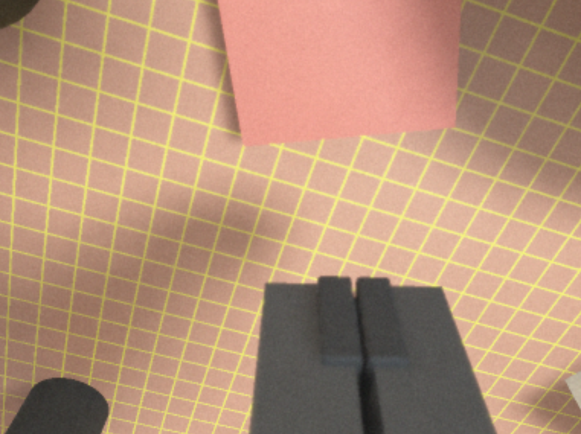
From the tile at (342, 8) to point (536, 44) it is 5 centimeters.
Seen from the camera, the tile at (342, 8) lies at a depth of 11 centimeters.
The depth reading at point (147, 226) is 15 centimeters.
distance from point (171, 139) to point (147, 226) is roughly 3 centimeters
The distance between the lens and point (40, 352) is 18 centimeters.
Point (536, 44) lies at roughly 12 centimeters from the camera.
